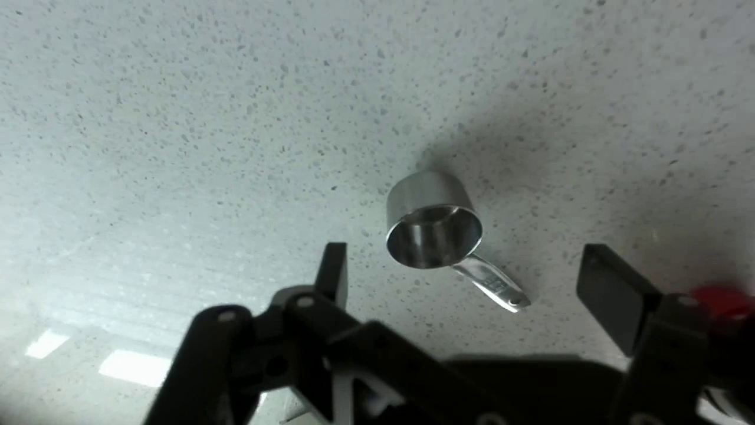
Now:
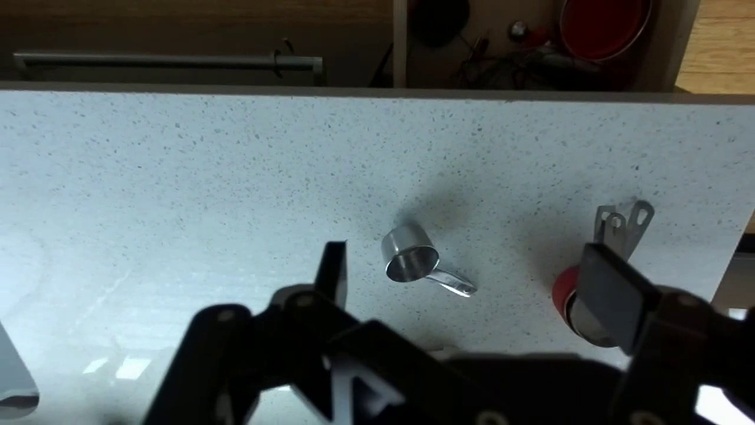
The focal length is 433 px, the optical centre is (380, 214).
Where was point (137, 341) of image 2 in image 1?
[14, 305]
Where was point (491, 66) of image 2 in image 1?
out of view
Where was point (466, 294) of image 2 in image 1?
[512, 307]
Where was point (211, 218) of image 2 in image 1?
[127, 120]
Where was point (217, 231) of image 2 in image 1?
[134, 145]
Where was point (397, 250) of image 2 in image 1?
[411, 208]
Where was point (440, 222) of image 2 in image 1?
[494, 176]
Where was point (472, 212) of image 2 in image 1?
[551, 166]
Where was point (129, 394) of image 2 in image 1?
[3, 380]
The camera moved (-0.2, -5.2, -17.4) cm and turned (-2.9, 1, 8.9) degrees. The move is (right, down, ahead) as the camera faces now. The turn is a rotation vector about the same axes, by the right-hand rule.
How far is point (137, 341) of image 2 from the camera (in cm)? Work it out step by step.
Match in image 1: (14, 305)
Lens distortion: small
Corrected for the turn = (14, 305) rotated by (2.9, -1, -8.9) degrees = (23, 340)
Shift in x = 23 - 137 = -114 px
Pixels from centre = 23 - 380 = -357 px
Depth = (focal length * move right - pixels from centre * move ahead) / shift = (433 * (-0.2) - (-357) * (-17.4)) / (-114) = (-86.6 - 6211.8) / (-114) = -6298.4 / (-114) = 55.2 cm
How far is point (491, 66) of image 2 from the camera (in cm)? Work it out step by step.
Match in image 1: out of view, so can't triangulate
Depth ~ 48.7 cm
